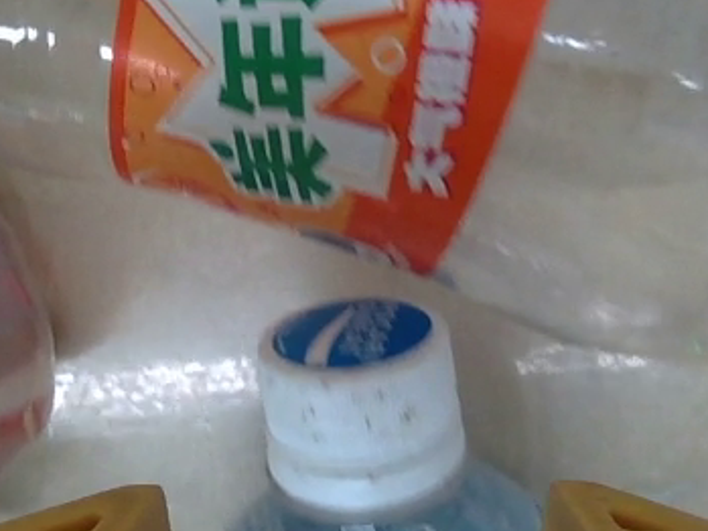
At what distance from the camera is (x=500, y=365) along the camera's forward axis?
158mm

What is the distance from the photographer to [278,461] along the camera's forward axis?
0.12 metres

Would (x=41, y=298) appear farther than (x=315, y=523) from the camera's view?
Yes

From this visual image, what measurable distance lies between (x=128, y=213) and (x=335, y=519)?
2.75 inches

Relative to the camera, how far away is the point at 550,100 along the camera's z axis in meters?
0.08

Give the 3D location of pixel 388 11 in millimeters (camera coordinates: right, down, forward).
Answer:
(3, -25, 78)

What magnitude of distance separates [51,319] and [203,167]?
0.09 meters

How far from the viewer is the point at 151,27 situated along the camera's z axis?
8.1 centimetres

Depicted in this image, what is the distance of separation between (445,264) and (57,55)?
0.05m

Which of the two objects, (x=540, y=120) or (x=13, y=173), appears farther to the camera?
(x=13, y=173)

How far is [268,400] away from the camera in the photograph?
0.12 m

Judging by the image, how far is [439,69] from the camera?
3.13 inches

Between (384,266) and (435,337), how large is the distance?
0.04 meters

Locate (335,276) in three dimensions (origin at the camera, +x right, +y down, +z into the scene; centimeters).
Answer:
(-0.3, 0.2, 15.3)

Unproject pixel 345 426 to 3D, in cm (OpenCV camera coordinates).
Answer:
(-0.1, 2.3, 11.4)

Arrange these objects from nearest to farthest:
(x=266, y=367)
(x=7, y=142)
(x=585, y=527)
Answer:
1. (x=585, y=527)
2. (x=266, y=367)
3. (x=7, y=142)

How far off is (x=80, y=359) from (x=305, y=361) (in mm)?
69

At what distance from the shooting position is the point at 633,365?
15.6 cm

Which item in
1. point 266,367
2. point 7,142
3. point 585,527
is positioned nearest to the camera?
point 585,527

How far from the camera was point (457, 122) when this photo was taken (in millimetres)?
81

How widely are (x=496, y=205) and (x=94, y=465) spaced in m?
0.12

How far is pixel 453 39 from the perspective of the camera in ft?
0.26

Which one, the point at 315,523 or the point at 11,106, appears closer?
the point at 11,106
